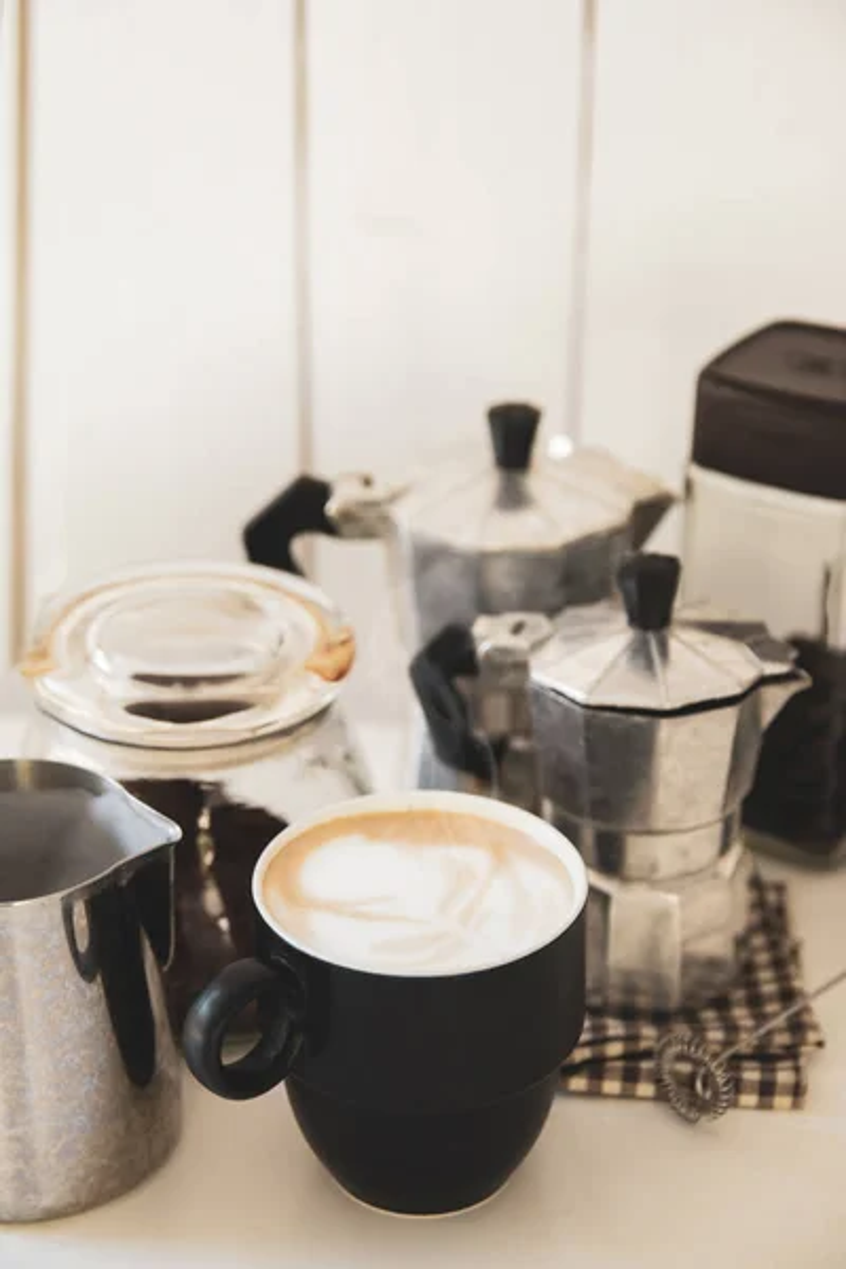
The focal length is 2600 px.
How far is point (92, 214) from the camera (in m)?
1.056
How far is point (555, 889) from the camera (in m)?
0.757
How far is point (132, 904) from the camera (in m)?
0.749
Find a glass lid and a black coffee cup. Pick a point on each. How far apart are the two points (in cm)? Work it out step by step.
Glass lid: pixel (191, 656), depth ~ 82.4 cm
Black coffee cup: pixel (405, 1039), depth ~ 71.3 cm
Gap in the image plane ~ 12.5 cm
Depth gap = 82.4 - 71.3 = 11.1 cm
Straight-line distance = sqrt(gap in the image plane**2 + depth gap**2) = sqrt(12.5**2 + 11.1**2) = 16.7 cm
